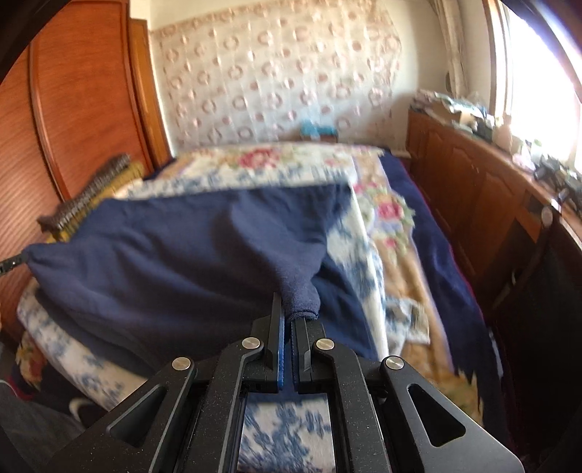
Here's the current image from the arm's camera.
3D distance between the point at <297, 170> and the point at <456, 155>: 124.4 cm
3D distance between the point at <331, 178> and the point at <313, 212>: 14.5 cm
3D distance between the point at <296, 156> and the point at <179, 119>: 152.4 cm
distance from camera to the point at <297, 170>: 42.4 cm
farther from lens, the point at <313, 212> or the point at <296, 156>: the point at <296, 156>
